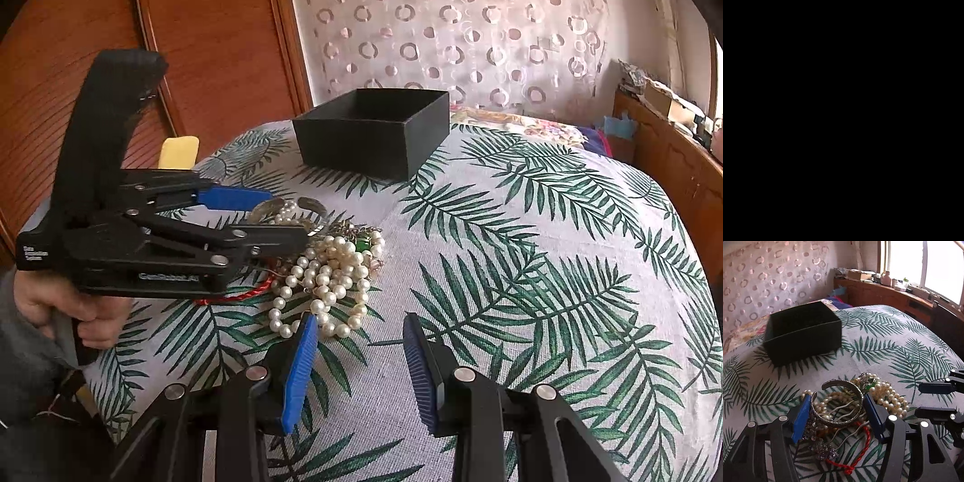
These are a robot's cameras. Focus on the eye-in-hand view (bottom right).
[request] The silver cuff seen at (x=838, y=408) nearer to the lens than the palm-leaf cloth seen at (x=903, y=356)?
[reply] Yes.
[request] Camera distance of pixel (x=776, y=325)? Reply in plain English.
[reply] I'd estimate 8.8 in.
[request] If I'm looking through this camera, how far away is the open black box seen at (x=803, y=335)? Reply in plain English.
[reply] Close to 6.2 in.
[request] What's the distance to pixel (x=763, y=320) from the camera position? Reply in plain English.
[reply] About 38.5 in from the camera.
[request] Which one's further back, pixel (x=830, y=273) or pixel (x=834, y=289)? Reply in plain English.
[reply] That's pixel (x=834, y=289).
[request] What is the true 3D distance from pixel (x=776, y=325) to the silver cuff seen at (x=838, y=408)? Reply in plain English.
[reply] I'd say 8.9 in.
